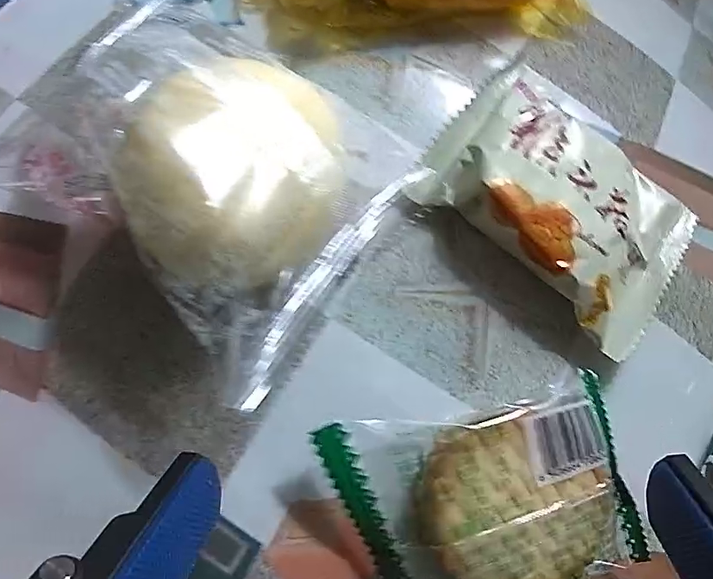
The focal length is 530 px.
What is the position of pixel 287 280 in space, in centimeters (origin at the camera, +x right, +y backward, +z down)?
(-1.6, -12.4, -0.2)

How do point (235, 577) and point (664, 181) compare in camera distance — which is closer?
point (235, 577)

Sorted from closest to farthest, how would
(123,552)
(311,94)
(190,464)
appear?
(123,552), (190,464), (311,94)

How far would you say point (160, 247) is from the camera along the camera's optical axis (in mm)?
107

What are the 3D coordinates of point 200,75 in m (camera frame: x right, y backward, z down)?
(-0.037, -0.111, -0.049)

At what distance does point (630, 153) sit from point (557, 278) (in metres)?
0.077

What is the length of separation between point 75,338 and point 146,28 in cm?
8.2

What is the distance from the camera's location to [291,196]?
11.5 centimetres

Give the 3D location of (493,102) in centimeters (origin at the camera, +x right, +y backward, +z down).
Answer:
(4.1, -15.4, -5.9)

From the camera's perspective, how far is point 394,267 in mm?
150

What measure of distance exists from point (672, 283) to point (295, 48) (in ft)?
0.512

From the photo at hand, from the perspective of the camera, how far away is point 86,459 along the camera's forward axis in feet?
0.396

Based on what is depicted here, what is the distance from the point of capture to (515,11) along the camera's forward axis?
7.55 inches

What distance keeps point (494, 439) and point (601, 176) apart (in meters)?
0.089

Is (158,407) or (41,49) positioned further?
(41,49)

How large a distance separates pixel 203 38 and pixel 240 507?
11.6 centimetres

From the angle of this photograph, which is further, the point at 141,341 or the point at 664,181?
the point at 664,181

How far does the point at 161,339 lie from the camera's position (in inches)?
5.26

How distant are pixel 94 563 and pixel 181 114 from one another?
0.294 ft

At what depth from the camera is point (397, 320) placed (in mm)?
145

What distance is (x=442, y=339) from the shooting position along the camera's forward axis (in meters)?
0.145

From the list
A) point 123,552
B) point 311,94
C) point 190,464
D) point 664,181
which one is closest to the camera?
point 123,552

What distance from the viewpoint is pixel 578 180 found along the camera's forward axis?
146 mm
